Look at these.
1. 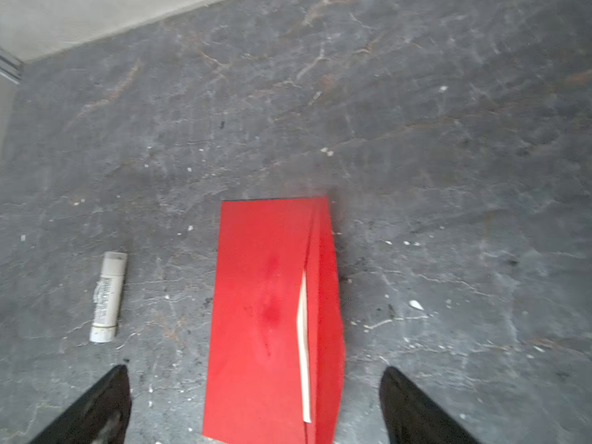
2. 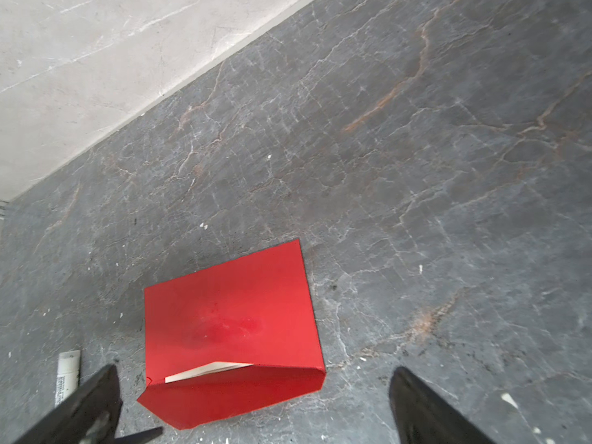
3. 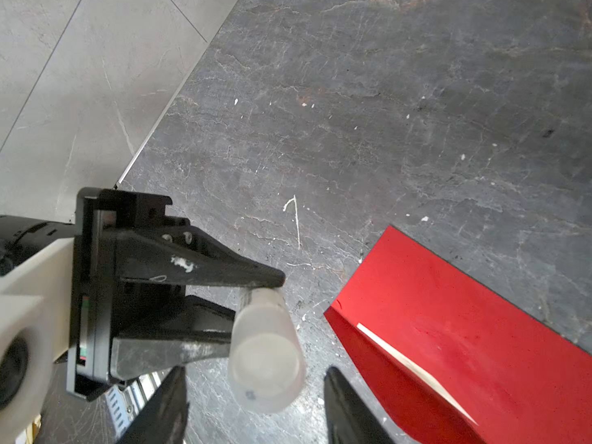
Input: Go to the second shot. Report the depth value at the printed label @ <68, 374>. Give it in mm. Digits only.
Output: 332
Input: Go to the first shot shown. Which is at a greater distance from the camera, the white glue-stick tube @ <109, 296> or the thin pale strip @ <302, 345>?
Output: white glue-stick tube
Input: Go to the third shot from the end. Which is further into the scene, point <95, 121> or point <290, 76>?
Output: point <95, 121>
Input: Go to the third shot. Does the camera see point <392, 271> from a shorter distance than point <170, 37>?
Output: yep
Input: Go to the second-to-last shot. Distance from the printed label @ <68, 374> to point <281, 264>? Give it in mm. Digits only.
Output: 342
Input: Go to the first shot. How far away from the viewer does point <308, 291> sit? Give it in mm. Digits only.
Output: 258
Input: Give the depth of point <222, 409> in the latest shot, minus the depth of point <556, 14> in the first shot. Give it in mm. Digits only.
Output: 103
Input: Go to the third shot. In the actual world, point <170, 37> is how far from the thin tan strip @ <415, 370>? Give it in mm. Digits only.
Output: 664
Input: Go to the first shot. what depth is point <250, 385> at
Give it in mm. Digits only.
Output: 255
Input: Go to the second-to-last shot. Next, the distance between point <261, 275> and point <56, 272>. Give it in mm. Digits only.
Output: 418
